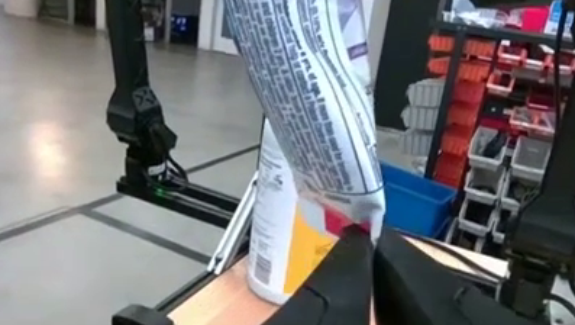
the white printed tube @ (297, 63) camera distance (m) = 0.10
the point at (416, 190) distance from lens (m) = 2.39
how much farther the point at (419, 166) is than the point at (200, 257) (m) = 0.52
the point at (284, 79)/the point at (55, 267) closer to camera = point at (284, 79)
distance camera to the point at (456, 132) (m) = 2.50
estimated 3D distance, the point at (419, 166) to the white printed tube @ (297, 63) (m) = 2.78
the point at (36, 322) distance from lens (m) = 1.71
